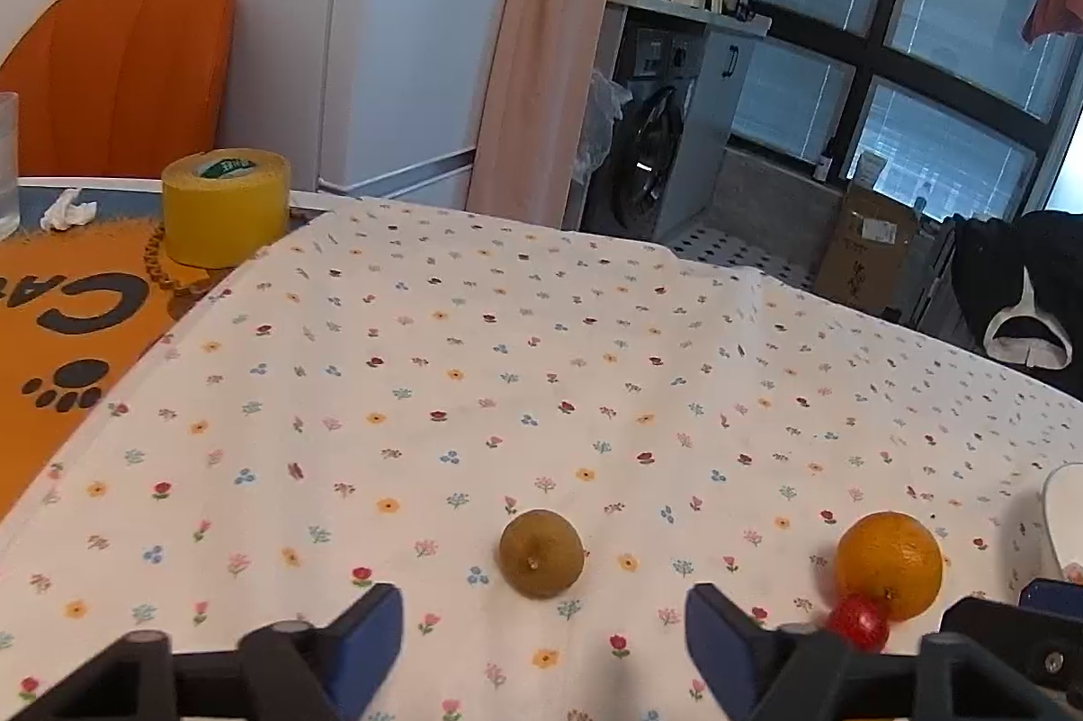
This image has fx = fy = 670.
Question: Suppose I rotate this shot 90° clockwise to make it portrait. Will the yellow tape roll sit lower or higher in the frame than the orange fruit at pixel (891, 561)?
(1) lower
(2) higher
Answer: 2

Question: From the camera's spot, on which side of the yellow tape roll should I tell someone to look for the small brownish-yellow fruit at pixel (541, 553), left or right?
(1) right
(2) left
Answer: 1

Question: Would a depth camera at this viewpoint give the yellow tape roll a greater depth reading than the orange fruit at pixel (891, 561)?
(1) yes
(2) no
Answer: 1

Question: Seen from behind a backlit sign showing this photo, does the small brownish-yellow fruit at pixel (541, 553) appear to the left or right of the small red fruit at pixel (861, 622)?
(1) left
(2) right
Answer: 2

